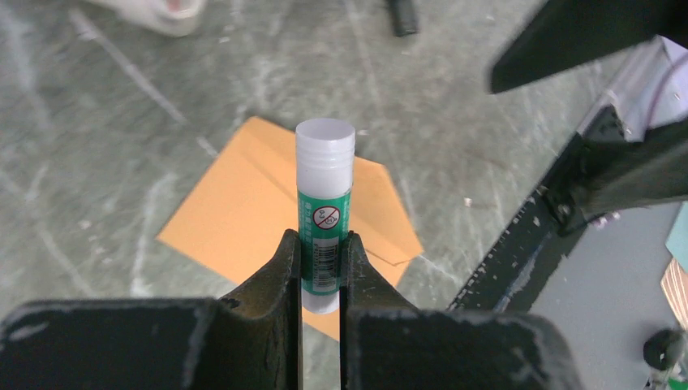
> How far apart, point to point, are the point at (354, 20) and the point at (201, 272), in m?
It comes to 0.266 meters.
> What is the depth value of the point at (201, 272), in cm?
28.6 centimeters.
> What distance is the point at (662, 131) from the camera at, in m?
0.412 meters from the camera.
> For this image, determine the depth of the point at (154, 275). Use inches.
Roughly 10.6 inches.
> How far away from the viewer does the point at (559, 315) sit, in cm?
It's 50.7 centimeters away.
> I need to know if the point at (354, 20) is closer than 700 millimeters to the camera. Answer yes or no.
yes
